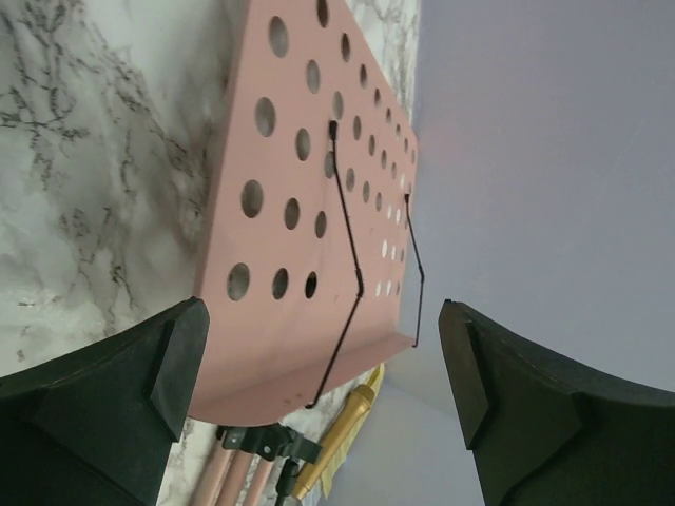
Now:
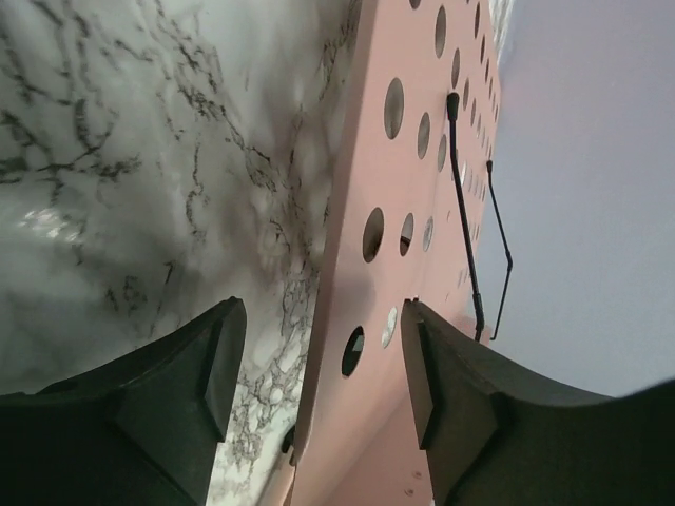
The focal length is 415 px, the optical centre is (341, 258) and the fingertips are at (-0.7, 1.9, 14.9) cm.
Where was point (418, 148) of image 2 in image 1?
[298, 152]
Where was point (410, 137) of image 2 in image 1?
[287, 141]
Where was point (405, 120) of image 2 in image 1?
[278, 128]
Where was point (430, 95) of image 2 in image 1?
[308, 118]
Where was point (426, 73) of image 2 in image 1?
[300, 101]
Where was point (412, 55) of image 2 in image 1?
[282, 86]
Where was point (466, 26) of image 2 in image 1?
[348, 78]
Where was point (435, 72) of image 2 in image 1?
[311, 103]
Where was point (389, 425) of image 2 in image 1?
[298, 373]
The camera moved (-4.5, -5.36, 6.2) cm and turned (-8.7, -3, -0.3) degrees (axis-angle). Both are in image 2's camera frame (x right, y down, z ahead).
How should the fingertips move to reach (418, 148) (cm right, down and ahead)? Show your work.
Same point in image 1: (298, 152)
Lens distortion: small
Corrected for the turn = (298, 152) rotated by (8.7, 3, 0.3) degrees = (319, 82)
Disparity in x = 319 - 418 = -99 px
Pixels from centre = 319 - 341 = -22 px
Depth = (focal length × move right - pixels from centre × move ahead) / disparity = (415 × (-4.5) - (-22) × 6.2) / (-99) = (-1867.5 - (-136.4)) / (-99) = -1731.1 / (-99) = 17.5 cm
Right of the camera = (x - centre x) × depth / focal length = (418 - 341) × 17.5 / 415 = 3.2 cm
Down from the camera = (y - centre y) × depth / focal length = (148 - 258) × 17.5 / 415 = -4.6 cm
Offset = (right, down, depth) - fingertips = (3.2, -4.6, 17.5) - (-0.7, 1.9, 14.9) = (3.9, -6.5, 2.6) cm
Would closing now pinch that exact spot? no
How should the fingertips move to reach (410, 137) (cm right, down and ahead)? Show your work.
Same point in image 1: (287, 141)
Lens distortion: small
Corrected for the turn = (287, 141) rotated by (8.7, 3, 0.3) degrees = (307, 70)
Disparity in x = 307 - 410 = -103 px
Pixels from centre = 307 - 341 = -34 px
Depth = (focal length × move right - pixels from centre × move ahead) / disparity = (415 × (-4.5) - (-34) × 6.2) / (-103) = (-1867.5 - (-210.8)) / (-103) = -1656.7 / (-103) = 16.1 cm
Right of the camera = (x - centre x) × depth / focal length = (410 - 341) × 16.1 / 415 = 2.7 cm
Down from the camera = (y - centre y) × depth / focal length = (137 - 258) × 16.1 / 415 = -4.7 cm
Offset = (right, down, depth) - fingertips = (2.7, -4.7, 16.1) - (-0.7, 1.9, 14.9) = (3.4, -6.6, 1.2) cm
Would closing now pinch that exact spot? no
